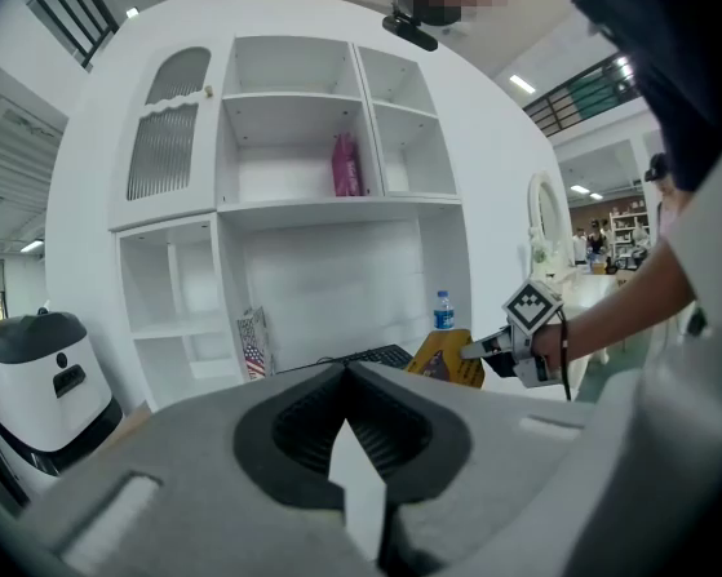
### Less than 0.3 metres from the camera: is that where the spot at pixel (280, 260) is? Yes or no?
no

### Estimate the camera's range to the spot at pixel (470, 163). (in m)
0.846 metres

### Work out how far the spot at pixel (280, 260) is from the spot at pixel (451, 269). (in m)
0.619 metres

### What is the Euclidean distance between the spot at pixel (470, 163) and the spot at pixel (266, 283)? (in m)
1.147 metres

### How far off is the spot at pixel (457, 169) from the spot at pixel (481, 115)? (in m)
0.578 metres

